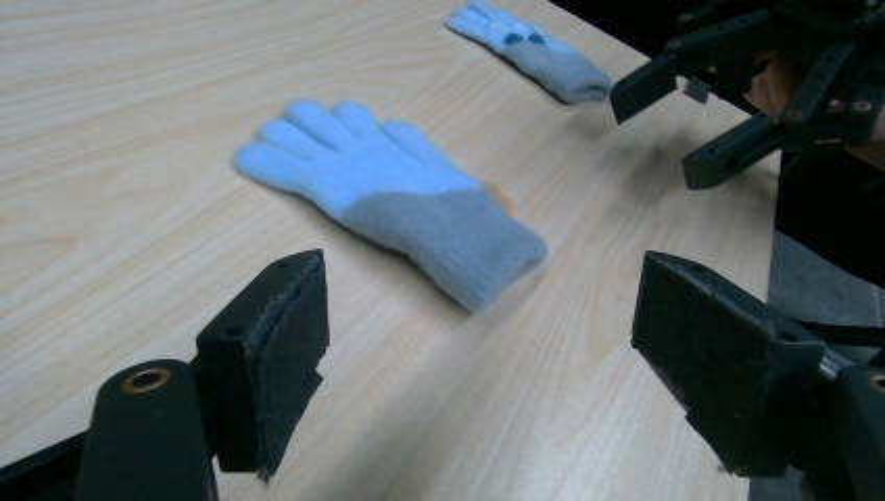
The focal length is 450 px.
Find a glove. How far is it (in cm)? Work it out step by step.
Pixel: (364, 165)
Edges: (276, 119), (527, 269)
Size in the image = √((527 − 276)² + (269 − 119)²) = 292 px
True size ≈ 13.3 cm
Distance from the camera = focal length × true size ÷ size in the image = 450 × 13.3 ÷ 292 = 20.5 cm
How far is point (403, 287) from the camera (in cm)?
17.7
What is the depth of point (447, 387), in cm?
15.5
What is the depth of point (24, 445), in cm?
11.2
